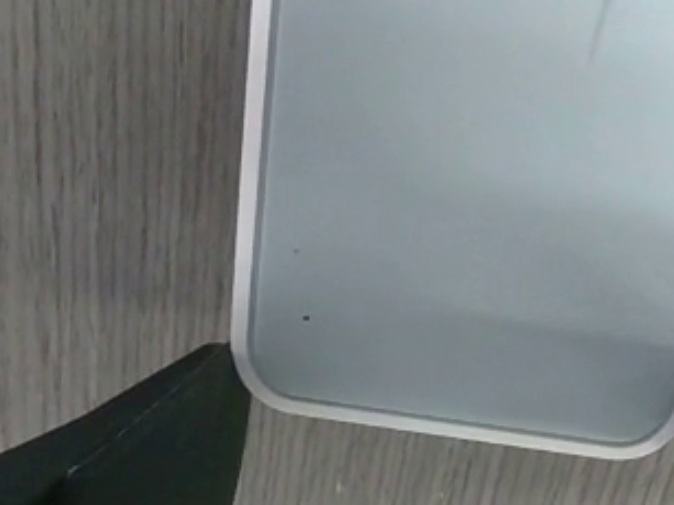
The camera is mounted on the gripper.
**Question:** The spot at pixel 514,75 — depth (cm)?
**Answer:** 11.8 centimetres.

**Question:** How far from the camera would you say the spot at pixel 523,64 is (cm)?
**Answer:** 11.7 centimetres.

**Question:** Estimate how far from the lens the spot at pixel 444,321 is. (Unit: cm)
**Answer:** 13.5 centimetres.

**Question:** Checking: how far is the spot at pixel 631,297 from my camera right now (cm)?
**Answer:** 12.9 centimetres.

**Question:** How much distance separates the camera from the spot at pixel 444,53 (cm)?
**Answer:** 11.8 centimetres.

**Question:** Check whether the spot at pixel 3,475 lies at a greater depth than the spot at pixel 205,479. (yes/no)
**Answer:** No.

